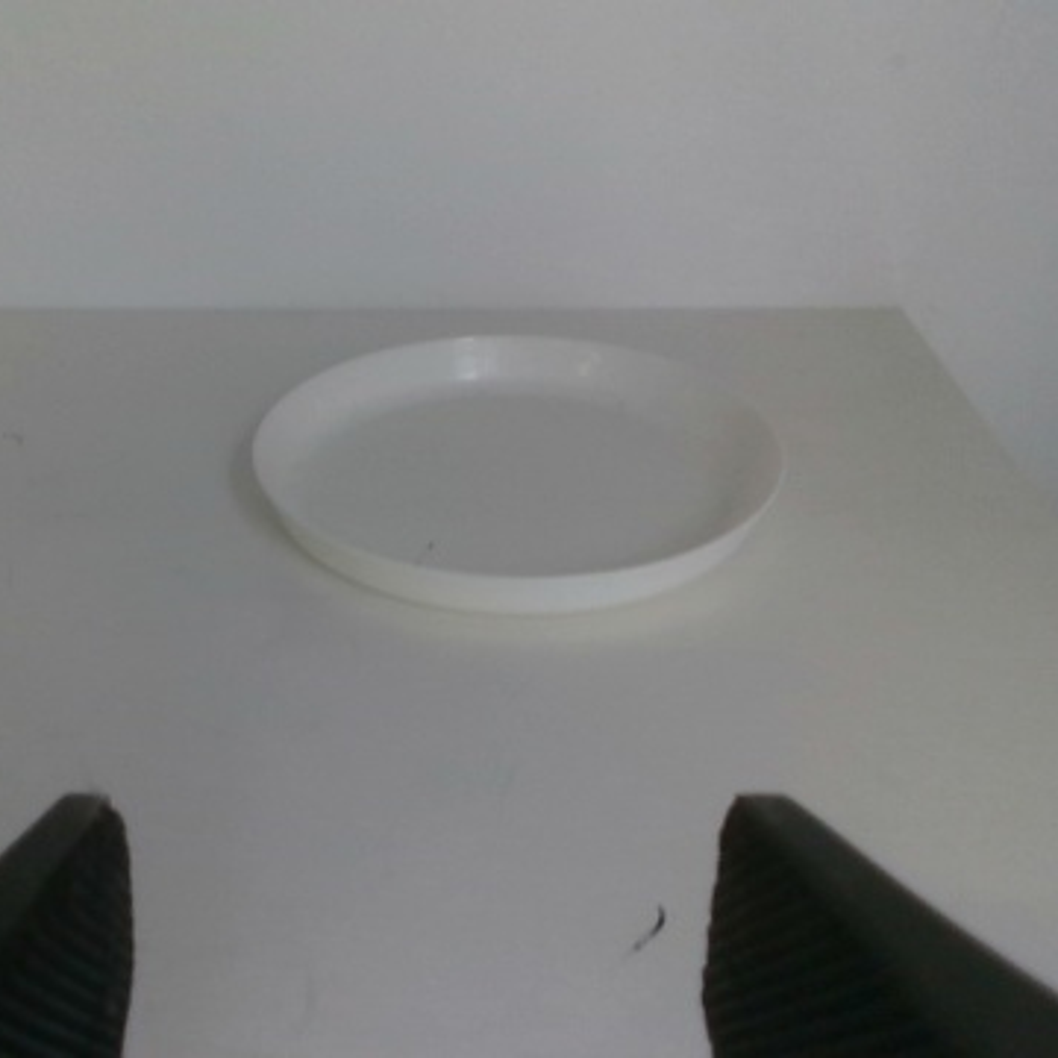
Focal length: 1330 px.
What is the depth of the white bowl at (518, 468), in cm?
45.5
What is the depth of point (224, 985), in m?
0.295
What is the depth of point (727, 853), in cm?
11.3
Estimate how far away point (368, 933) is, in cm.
30.5
